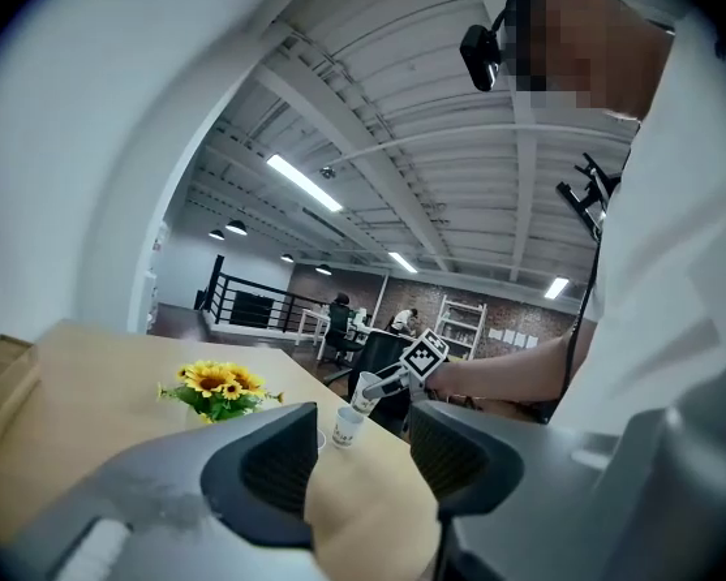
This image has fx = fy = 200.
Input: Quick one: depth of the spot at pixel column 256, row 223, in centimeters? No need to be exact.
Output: 401
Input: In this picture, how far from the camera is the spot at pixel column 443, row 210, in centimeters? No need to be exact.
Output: 253
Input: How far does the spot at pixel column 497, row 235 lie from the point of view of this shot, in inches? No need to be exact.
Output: 101
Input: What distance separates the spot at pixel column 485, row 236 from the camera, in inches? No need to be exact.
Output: 107
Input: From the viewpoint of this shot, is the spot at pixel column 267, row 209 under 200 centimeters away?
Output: no
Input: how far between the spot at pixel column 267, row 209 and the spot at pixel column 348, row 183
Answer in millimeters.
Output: 1969
